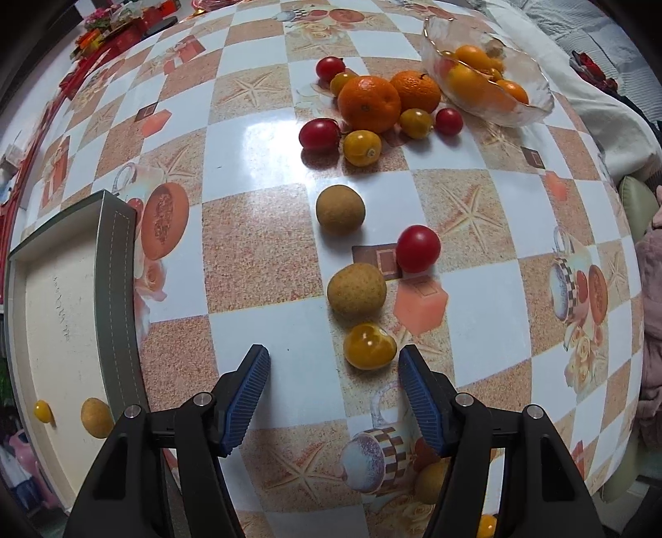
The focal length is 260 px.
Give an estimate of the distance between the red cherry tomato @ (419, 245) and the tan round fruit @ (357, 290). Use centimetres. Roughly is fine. 4 centimetres
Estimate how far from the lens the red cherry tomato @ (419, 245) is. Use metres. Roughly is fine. 0.12 metres
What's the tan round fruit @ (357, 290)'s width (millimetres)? 27 millimetres
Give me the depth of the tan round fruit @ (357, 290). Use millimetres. 109 millimetres
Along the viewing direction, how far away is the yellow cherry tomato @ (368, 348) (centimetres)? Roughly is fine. 11 centimetres
